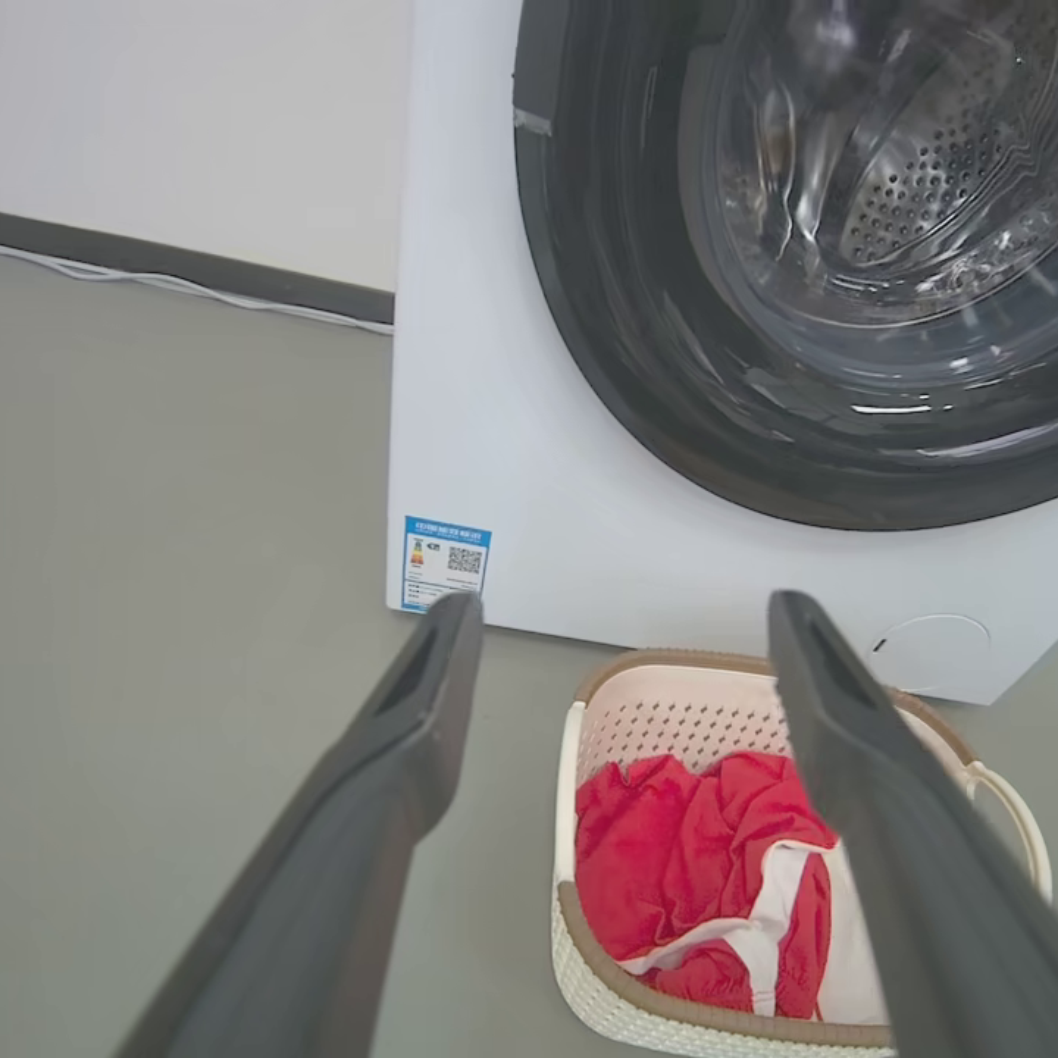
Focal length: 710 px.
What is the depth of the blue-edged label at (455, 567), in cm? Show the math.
True size ≈ 6.7 cm
Edge pixels: (402, 563), (486, 570)
Size in the image = √((486 − 402)² + (570 − 563)²) = 84 px
Depth = focal length × true size ÷ size in the image = 710 × 6.7 ÷ 84 = 56.6 cm
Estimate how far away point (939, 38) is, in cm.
37.1
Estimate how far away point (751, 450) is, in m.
0.469
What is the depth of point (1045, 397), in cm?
45.8
